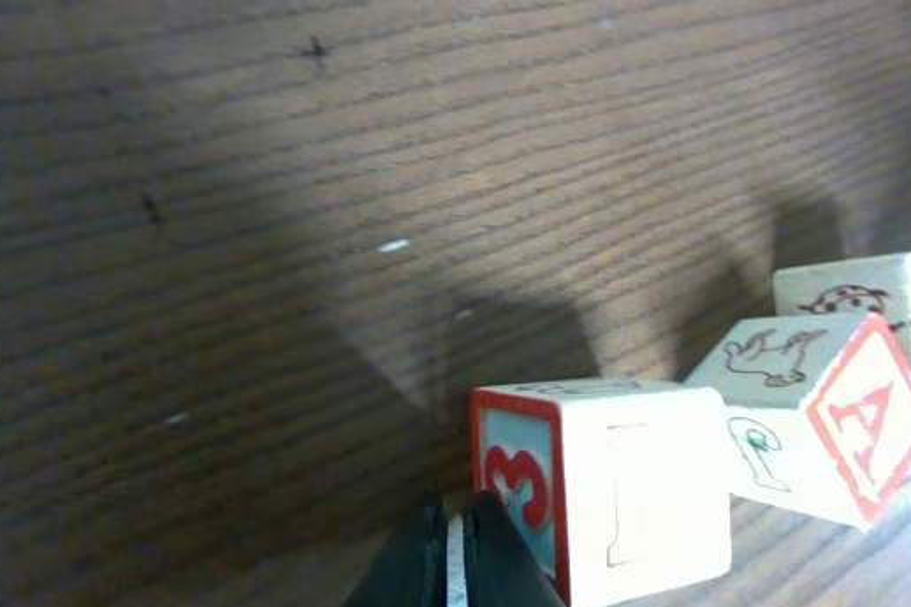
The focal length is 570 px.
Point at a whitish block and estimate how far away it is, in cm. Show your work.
Position in the image: (829, 423)
Opposite edges: (775, 317), (860, 525)
Span in pixels = √((860 - 775)² + (525 - 317)²) = 225 px
Physical span ≈ 4.3 cm
Distance from the camera = focal length · physical span / span in pixels = 570 · 4.3 / 225 = 10.9 cm
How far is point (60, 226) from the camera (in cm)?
8.2
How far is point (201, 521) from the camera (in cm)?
8.7
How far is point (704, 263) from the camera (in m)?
0.13
